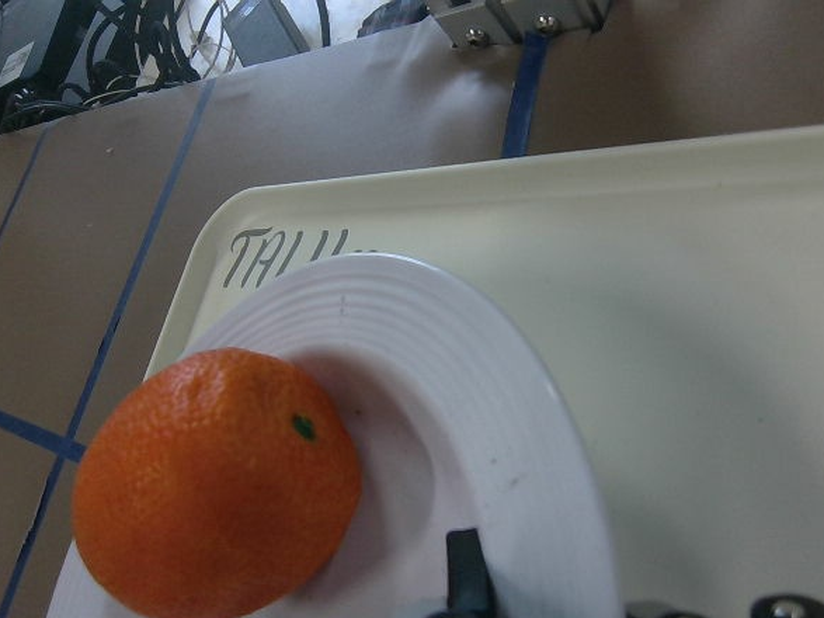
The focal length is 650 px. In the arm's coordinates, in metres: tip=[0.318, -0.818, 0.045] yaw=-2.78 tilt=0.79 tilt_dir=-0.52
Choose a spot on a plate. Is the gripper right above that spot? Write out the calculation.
Plate: pixel (455, 413)
Spot straight below the gripper: (543, 587)
Error right in the picture ≈ 0.013 m (measured parallel to the ground, though from here the point appears left of the landing spot)
Error up in the picture ≈ 0.028 m
Picture right, in the arm's axes = (cos(yaw), sin(yaw)) = (cos(-2.78), sin(-2.78)) = (-0.935, -0.354)
Picture up, in the arm's axes = (-sin(yaw), cos(yaw)) = (0.354, -0.935)
Move = error right × picture right + error up × picture up = 0.013 × (-0.935, -0.354) + 0.028 × (0.354, -0.935) = (-0.002, -0.031) m
New position = tip + move = (0.318, -0.818) + (-0.002, -0.031) = (0.316, -0.849) m
Distance to move = √((-0.002)² + (-0.031)²) = 0.031 m
Lined up (within 0.02 m)? 0.031 ≥ 0.02, so no
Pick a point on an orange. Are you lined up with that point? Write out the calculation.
Orange: pixel (218, 488)
Spot straight below the gripper: (543, 587)
Error right in the picture ≈ -0.049 m
Error up in the picture ≈ 0.020 m
Picture right, in the arm's axes = (cos(yaw), sin(yaw)) = (cos(-2.78), sin(-2.78)) = (-0.935, -0.354)
Picture up, in the arm's axes = (-sin(yaw), cos(yaw)) = (0.354, -0.935)
Move = error right × picture right + error up × picture up = -0.049 × (-0.935, -0.354) + 0.020 × (0.354, -0.935) = (0.053, -0.001) m
New position = tip + move = (0.318, -0.818) + (0.053, -0.001) = (0.371, -0.819) m
Distance to move = √(0.053² + (-0.001)²) = 0.053 m
Lined up (within 0.02 m)? 0.053 ≥ 0.02, so no
